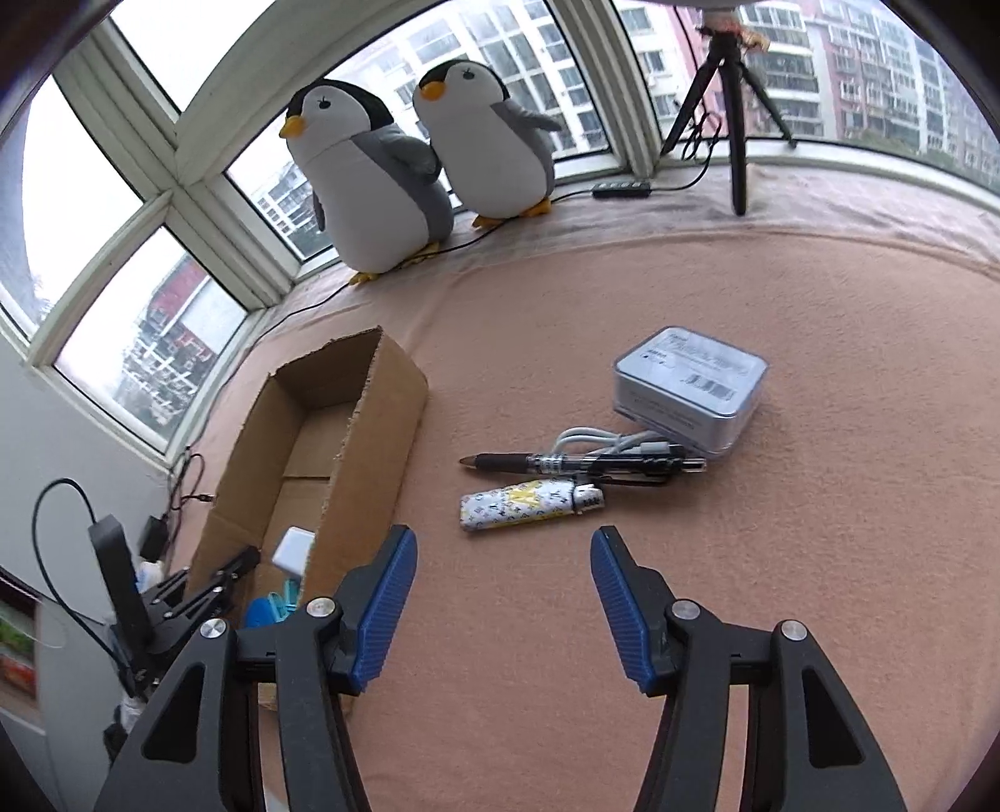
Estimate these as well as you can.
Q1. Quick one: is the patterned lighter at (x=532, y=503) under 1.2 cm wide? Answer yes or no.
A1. No.

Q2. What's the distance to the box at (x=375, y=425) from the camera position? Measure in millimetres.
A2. 234 mm.

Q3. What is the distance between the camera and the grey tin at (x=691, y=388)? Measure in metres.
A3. 0.161 m.

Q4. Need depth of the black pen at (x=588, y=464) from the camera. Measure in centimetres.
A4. 19.3 cm.

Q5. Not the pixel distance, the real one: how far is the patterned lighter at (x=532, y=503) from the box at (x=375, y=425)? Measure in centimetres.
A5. 10.8 cm.

